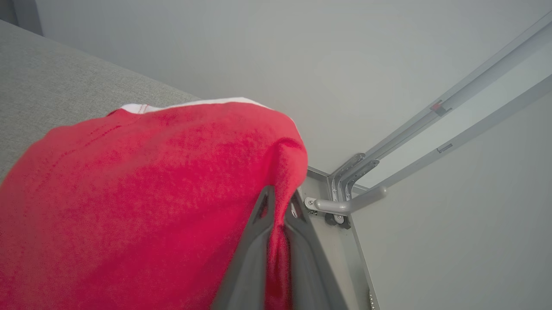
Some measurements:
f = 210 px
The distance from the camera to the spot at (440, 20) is 41.0 centimeters.
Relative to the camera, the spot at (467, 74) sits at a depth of 48.1 centimeters.
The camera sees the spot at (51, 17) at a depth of 43.0 centimeters.
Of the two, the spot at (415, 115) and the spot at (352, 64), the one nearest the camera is the spot at (352, 64).
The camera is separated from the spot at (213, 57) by 48.7 centimeters.
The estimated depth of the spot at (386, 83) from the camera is 51.3 centimeters.
